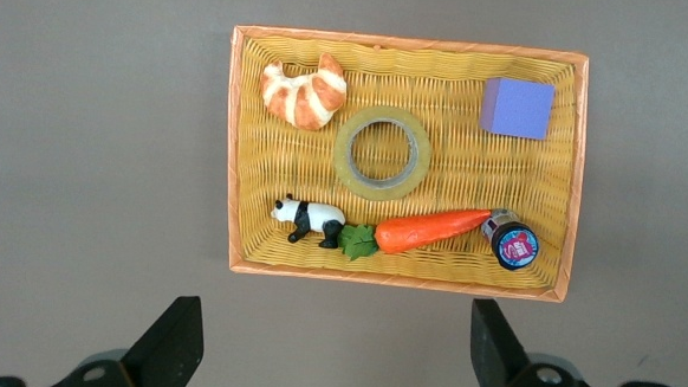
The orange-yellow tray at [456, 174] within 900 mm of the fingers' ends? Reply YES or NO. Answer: YES
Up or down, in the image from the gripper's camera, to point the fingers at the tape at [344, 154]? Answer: up
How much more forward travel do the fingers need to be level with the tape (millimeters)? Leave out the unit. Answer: 370
